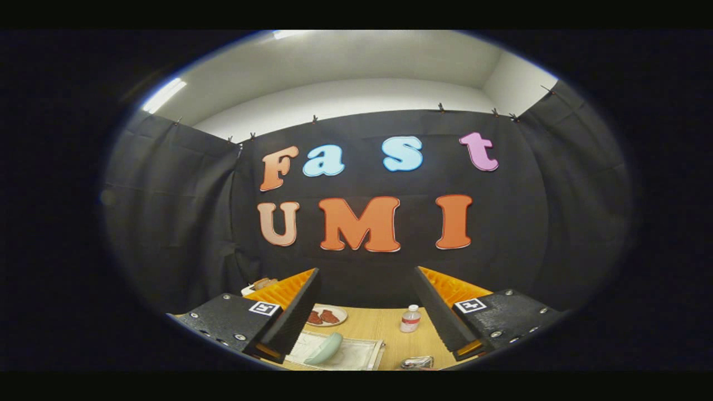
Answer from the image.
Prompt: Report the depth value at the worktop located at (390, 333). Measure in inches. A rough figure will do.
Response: Approximately 20 in.

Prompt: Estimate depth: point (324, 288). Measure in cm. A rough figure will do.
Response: Approximately 77 cm.

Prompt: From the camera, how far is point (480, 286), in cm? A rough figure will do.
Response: Approximately 61 cm.

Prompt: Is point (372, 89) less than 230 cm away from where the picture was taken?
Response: Yes.

